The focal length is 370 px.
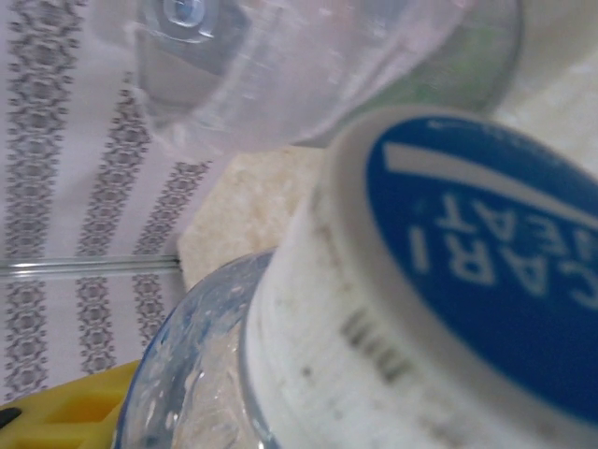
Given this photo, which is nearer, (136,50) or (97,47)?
(136,50)

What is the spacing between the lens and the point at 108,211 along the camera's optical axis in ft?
2.618

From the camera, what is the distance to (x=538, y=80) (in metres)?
0.329

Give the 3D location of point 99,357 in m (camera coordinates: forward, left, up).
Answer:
(0.849, 0.466, -0.301)

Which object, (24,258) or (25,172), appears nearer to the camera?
(25,172)

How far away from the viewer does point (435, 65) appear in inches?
10.66

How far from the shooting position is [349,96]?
0.217 meters

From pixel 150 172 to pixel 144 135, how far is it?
0.349 feet

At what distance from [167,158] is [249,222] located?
0.669 ft

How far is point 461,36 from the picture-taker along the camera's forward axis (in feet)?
0.886

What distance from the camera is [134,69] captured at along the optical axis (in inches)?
13.12

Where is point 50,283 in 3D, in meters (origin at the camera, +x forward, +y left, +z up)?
(0.870, 0.594, -0.133)

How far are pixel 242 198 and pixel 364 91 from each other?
540 millimetres

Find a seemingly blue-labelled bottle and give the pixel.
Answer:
[309,365]

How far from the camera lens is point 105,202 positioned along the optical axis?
2.514ft

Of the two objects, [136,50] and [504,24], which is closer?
[504,24]

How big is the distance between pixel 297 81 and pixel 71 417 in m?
0.179

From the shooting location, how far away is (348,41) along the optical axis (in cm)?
18.3
